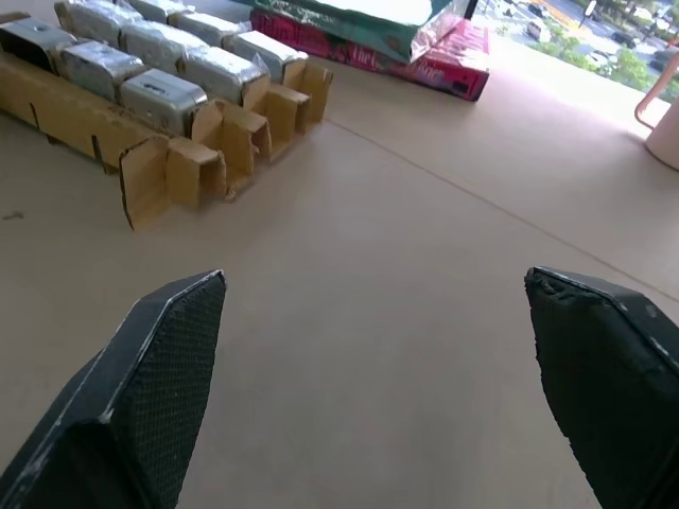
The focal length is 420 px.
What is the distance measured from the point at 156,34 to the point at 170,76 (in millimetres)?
56

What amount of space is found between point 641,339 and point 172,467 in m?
0.077

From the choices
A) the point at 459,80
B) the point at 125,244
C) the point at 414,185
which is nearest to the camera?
the point at 125,244

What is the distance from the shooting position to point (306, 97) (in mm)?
265

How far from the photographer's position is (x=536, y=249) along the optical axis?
0.263 metres

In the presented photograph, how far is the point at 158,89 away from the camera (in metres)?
0.213

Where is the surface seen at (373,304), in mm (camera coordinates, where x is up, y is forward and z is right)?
(-24, 198, 19)

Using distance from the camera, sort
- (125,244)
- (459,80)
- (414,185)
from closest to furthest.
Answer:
1. (125,244)
2. (414,185)
3. (459,80)

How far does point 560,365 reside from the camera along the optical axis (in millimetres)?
84

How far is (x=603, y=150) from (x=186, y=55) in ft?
1.228

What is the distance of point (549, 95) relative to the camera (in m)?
0.464

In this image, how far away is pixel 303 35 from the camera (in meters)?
0.389

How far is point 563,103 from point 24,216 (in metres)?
0.501

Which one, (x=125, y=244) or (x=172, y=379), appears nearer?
(x=172, y=379)

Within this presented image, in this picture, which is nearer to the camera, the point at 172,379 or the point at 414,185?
the point at 172,379

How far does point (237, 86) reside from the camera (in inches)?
9.51

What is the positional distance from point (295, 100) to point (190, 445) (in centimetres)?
22.2

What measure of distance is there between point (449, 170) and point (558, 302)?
0.240 meters

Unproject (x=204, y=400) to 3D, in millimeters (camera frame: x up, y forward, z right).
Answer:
(-30, 85, -26)

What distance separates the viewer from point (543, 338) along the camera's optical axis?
9.2 cm

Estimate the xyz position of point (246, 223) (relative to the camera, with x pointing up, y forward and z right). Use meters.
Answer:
(0.017, 0.231, -0.048)

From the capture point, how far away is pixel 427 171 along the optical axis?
0.995ft

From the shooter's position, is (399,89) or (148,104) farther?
(399,89)
